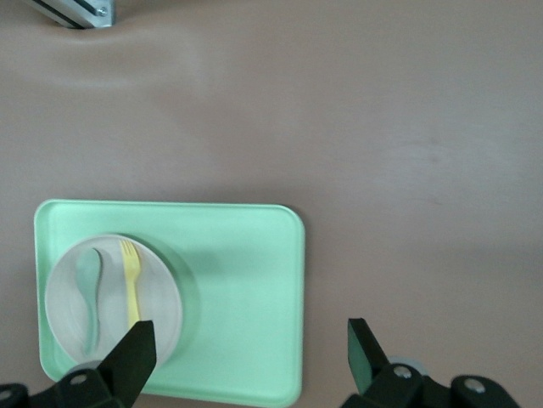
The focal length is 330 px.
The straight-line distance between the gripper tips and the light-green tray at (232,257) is 26.6 cm.
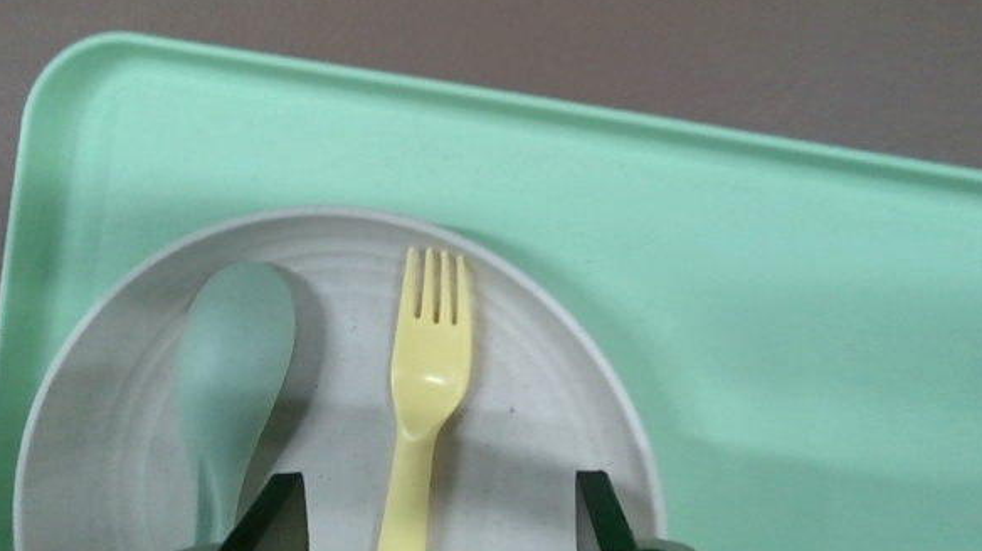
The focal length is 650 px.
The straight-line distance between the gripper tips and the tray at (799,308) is 12.6 cm.
